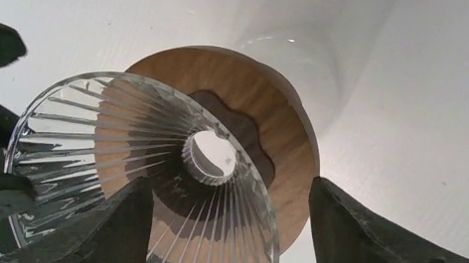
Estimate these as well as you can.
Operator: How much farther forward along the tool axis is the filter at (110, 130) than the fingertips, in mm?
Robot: Approx. 31 millimeters.
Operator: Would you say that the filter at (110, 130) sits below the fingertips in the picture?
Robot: No.
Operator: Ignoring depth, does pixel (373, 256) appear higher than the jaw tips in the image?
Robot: No.
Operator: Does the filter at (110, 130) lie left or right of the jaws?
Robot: Left.
